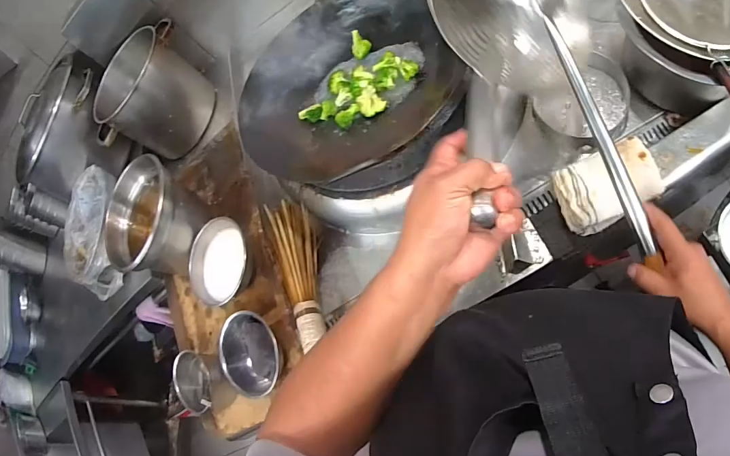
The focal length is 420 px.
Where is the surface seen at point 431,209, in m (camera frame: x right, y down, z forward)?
(0.048, -0.013, 0.298)

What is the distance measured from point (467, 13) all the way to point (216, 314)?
0.722 meters

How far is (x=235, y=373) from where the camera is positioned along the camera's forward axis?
730 millimetres

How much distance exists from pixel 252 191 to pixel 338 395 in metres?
0.616

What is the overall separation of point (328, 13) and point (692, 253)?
0.751 meters

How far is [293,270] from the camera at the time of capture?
72.7cm

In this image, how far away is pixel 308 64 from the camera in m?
0.750

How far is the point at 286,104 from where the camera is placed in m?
0.725

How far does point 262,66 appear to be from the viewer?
0.729 metres

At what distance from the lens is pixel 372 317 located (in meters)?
0.323

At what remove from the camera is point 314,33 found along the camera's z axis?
2.485 ft

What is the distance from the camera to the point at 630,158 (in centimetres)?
49.8

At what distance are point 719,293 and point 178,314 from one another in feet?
3.221

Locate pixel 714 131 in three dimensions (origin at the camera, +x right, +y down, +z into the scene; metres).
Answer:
(0.550, -0.154, 0.490)

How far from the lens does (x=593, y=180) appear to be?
517 millimetres

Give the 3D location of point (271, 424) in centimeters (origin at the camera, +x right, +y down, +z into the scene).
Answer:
(-9.7, 17.4, 34.8)
